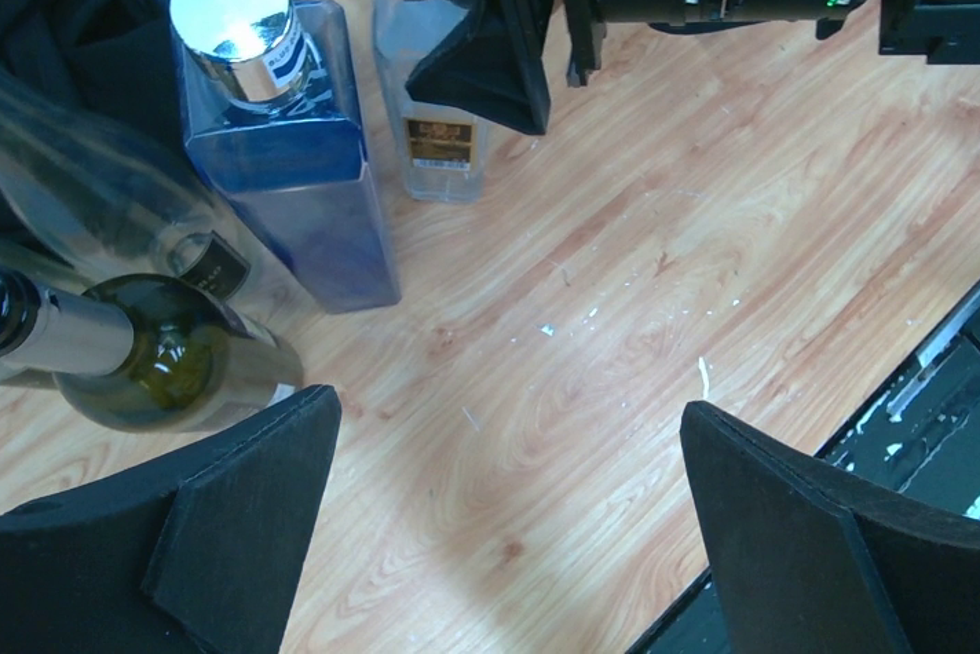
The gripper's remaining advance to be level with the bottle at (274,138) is 4 inches.
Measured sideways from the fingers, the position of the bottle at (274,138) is 3 inches left.
